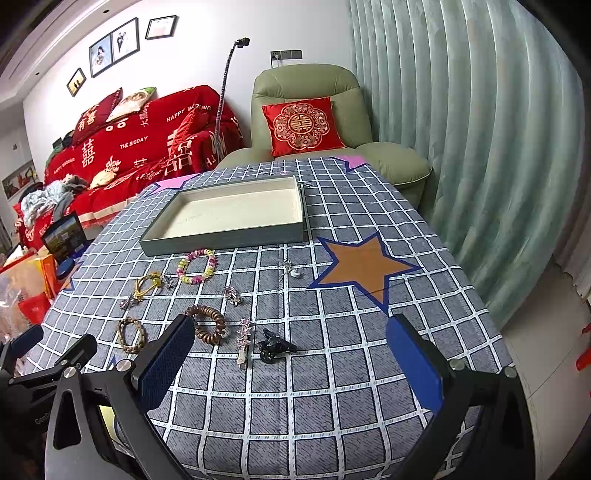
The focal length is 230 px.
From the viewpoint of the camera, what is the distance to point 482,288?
59.1 cm

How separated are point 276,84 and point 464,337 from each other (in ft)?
5.166

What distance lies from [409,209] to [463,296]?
23.0 cm

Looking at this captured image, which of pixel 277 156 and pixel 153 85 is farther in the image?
pixel 153 85

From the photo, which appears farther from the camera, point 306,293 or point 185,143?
point 185,143

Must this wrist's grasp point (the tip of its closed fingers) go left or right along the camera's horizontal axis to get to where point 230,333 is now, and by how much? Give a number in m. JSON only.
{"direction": "left", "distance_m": 0.067}

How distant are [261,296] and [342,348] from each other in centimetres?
11.7

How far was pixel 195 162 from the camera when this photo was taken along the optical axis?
1.019m

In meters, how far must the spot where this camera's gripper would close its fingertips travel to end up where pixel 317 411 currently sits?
0.114

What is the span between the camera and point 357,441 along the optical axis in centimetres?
13.6

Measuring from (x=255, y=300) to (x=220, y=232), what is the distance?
0.408 ft

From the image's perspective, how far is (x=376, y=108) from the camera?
1.235 metres

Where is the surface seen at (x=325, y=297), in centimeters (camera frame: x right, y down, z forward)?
(4.4, 5.4, 26.6)

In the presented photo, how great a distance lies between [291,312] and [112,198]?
1489 mm

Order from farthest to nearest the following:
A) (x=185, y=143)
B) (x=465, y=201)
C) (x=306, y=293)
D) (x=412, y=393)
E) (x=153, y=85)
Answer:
(x=153, y=85), (x=185, y=143), (x=465, y=201), (x=306, y=293), (x=412, y=393)

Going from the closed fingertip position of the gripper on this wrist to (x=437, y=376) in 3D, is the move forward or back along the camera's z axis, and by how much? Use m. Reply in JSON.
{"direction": "back", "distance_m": 0.073}

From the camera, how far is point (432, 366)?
61mm

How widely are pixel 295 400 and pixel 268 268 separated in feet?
0.591

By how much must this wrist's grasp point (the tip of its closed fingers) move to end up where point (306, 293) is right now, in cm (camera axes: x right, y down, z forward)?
(2.0, 1.3, 14.4)

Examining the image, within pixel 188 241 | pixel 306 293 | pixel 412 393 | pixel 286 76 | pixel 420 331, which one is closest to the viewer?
pixel 412 393

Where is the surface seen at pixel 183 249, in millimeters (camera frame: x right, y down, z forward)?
(-176, -6, 352)

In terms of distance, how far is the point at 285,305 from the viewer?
0.262 m

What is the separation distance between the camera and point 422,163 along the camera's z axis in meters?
0.827

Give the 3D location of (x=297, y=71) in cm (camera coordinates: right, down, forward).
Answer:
(5.6, -119.2, 114.7)

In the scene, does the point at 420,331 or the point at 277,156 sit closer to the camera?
the point at 420,331

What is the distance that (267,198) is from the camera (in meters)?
0.479

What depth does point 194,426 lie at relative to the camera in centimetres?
15.2
